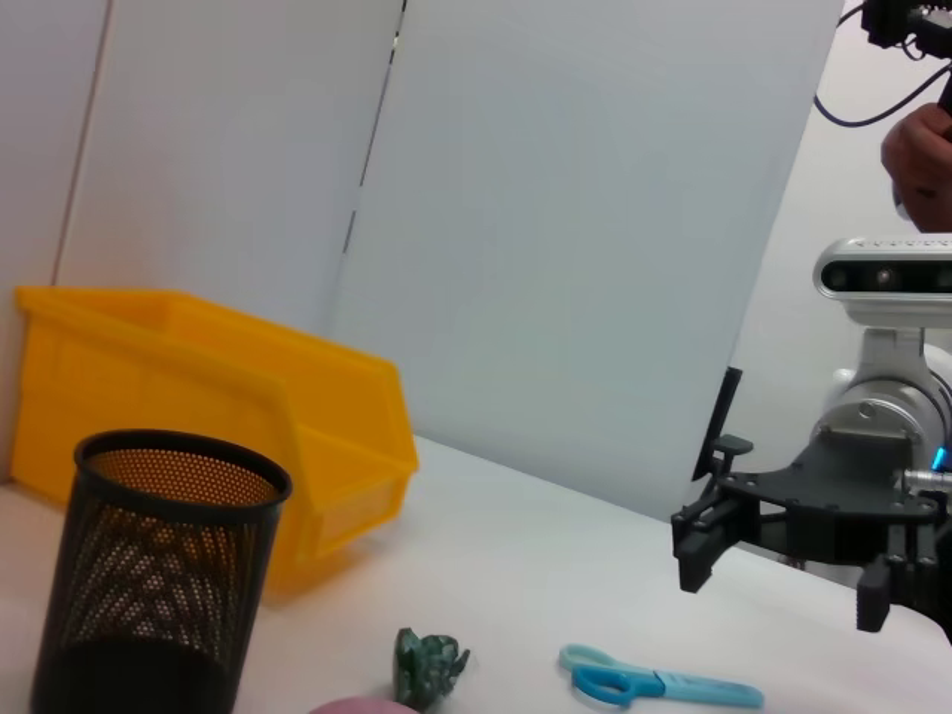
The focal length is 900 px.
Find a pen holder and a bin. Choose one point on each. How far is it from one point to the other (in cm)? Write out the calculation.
Pen holder: at (156, 571), depth ≈ 32.6 cm
Bin: at (225, 403), depth ≈ 48.6 cm
Gap across the image ≈ 5.6 cm
Depth gap = 48.6 - 32.6 = 16.0 cm
Straight-line distance = √(gap across the image² + depth gap²) = √(5.6² + 16.0²) = 17.0 cm
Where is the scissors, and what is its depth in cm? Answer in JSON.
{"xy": [655, 686], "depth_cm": 49.9}
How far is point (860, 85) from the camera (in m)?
2.361
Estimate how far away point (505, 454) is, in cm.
92.0
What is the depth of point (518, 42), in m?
0.880
